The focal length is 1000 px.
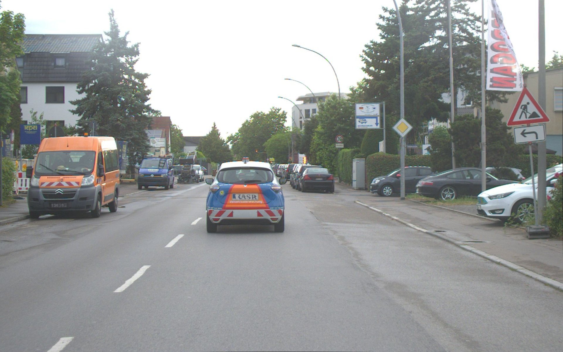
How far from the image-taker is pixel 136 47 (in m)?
74.0

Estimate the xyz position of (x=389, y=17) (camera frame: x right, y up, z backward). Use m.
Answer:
(6.70, 9.40, -61.28)

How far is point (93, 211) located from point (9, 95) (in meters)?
5.87

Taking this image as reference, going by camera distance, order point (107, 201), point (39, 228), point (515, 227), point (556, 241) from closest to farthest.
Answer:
point (556, 241), point (515, 227), point (39, 228), point (107, 201)

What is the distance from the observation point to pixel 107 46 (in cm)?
7449

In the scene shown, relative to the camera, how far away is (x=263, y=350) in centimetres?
818

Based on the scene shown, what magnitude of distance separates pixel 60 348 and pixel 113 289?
4.00 m

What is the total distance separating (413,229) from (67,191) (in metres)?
11.0

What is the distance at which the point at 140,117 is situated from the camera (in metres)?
72.7

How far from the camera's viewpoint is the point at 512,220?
2406cm

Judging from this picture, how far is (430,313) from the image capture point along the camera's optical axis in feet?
33.6

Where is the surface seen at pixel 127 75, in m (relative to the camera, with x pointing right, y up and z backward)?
(-11.13, 7.01, -73.27)

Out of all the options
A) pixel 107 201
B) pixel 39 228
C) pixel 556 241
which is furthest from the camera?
pixel 107 201

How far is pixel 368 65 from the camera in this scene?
2560 inches

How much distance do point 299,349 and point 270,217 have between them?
1275cm

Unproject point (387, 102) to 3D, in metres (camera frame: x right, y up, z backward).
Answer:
(5.61, 3.62, -52.16)

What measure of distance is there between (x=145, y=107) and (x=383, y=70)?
69.8 feet

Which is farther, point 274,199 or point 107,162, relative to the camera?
point 107,162

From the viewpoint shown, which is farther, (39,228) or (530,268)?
(39,228)

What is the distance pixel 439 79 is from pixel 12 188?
2409 centimetres

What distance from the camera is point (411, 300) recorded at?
11175 millimetres

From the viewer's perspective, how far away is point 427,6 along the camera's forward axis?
5291 cm
